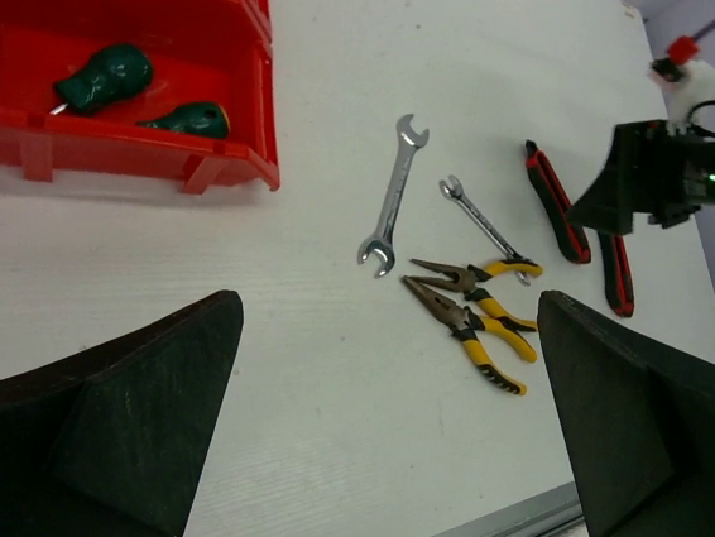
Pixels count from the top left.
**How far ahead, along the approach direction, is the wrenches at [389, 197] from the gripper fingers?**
9.2 inches more.

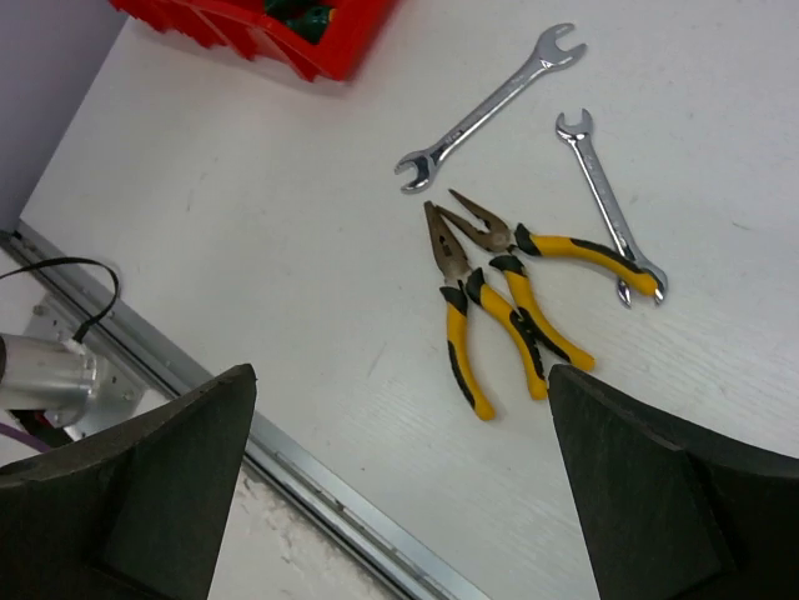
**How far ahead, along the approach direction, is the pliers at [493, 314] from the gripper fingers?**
5.1 inches more.

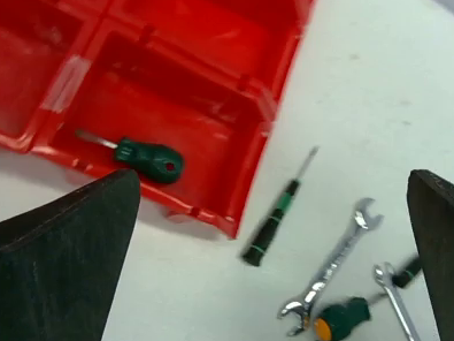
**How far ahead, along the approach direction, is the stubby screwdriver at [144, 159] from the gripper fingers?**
5.3 inches more.

